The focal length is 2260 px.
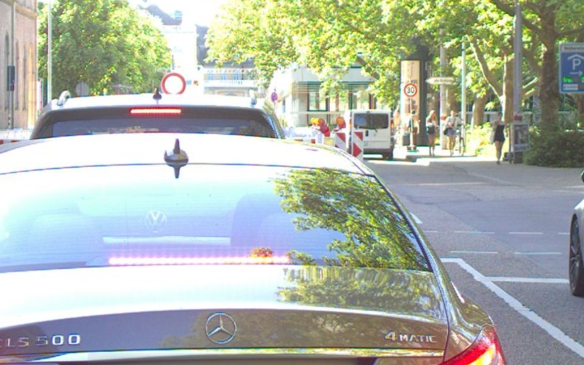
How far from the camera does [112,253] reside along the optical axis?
6583 millimetres

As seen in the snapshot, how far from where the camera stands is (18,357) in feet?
18.7

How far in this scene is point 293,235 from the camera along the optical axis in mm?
6405

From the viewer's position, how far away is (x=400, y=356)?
5806 millimetres

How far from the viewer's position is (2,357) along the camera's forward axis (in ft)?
18.8

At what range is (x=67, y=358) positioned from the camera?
18.6 ft
